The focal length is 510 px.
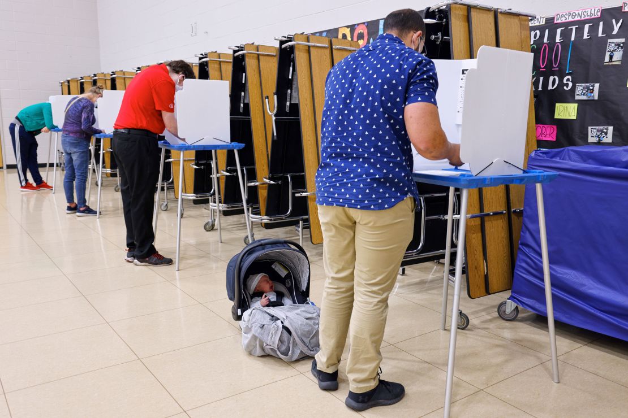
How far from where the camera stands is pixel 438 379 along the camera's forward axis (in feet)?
6.76

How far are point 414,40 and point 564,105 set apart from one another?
1.81 metres

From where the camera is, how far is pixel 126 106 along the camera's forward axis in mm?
3387

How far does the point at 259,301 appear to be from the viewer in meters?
2.53

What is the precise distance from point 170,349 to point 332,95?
1.38 metres

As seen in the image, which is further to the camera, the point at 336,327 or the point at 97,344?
the point at 97,344

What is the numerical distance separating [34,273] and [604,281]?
340 centimetres

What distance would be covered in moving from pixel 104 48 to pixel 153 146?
8223 millimetres

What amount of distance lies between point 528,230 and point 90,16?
10556 millimetres

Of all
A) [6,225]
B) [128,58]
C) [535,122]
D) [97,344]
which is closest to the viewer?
[97,344]

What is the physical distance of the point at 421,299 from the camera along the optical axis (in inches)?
118

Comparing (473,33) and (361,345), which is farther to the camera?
(473,33)

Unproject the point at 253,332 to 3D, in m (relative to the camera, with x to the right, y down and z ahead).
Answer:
(-0.27, 0.54, 2.23)

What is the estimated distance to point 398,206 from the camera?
1710 mm

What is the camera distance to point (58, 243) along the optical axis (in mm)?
4285

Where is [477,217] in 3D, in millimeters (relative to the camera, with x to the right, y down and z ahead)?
(898, 48, 2801)

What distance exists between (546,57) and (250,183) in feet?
7.24

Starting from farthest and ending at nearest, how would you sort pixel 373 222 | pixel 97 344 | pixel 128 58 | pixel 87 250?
pixel 128 58 > pixel 87 250 > pixel 97 344 > pixel 373 222

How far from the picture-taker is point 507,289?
9.69 ft

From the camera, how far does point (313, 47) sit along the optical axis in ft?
11.8

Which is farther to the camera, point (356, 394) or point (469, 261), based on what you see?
point (469, 261)

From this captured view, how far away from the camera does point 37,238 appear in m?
4.45

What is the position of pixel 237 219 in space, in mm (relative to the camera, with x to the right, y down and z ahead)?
(-793, 109, 5320)
